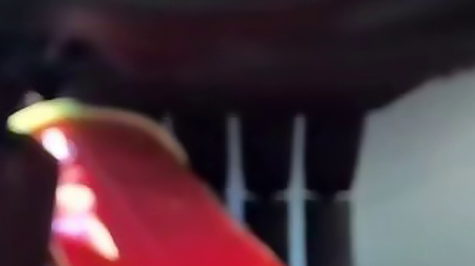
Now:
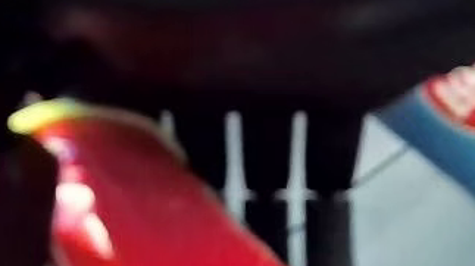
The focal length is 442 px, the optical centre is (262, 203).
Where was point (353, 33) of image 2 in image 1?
on the gripper
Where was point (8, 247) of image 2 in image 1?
on the gripper
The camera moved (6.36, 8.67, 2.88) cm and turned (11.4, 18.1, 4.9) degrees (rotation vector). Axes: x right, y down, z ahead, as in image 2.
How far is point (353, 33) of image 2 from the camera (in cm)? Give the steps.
In image 1: it moves with the camera, so can't triangulate
Depth ≈ 5.5 cm
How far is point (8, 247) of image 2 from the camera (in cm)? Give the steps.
In image 1: it moves with the camera, so can't triangulate
Depth ≈ 6.6 cm
